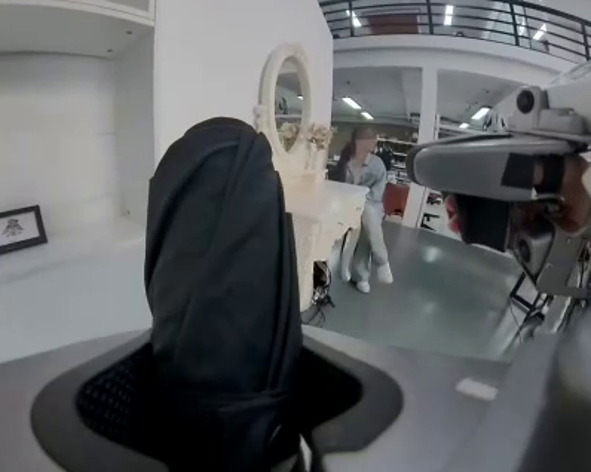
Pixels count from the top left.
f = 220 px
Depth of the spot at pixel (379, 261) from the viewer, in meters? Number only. 1.620
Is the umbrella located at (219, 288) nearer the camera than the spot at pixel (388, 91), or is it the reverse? umbrella located at (219, 288)
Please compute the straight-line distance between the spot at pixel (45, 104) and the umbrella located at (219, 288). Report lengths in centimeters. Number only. 67.4
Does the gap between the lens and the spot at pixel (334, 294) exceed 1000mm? yes
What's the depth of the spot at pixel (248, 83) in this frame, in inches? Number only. 36.3
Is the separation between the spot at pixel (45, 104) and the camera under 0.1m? no
